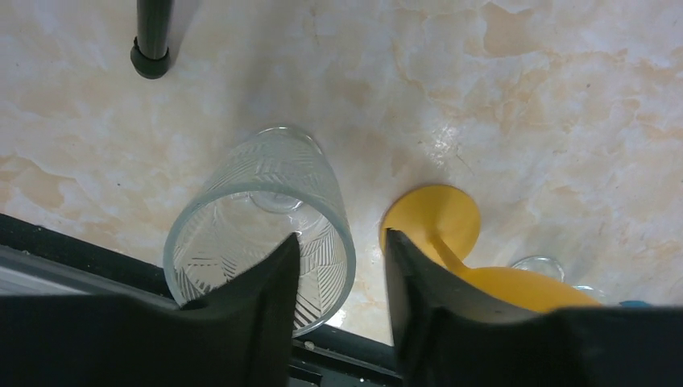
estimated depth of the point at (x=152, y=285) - 10.0 inches.
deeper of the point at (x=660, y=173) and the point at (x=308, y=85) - The point at (x=660, y=173).
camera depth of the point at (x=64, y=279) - 9.7 inches.
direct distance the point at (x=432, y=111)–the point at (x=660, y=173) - 7.2 inches.
